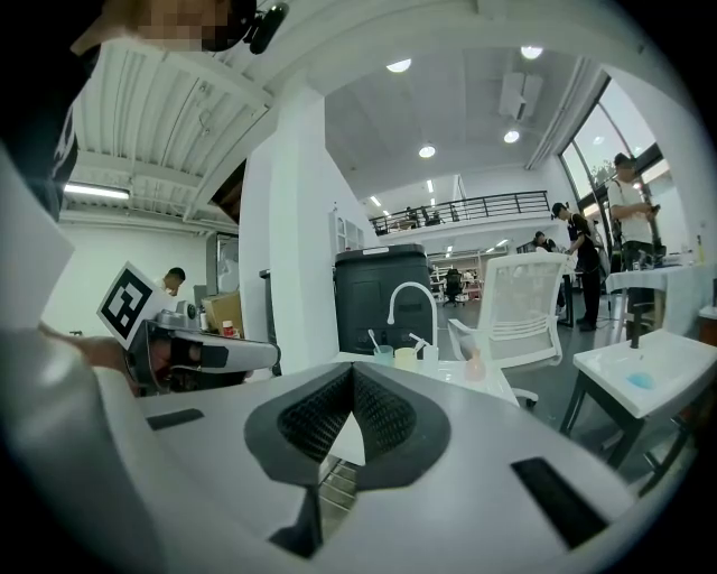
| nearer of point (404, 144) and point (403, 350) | point (403, 350) |
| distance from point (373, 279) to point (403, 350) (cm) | 39 |
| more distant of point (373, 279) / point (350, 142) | point (350, 142) |
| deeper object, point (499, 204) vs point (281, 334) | point (499, 204) |
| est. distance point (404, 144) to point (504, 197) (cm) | 348 |
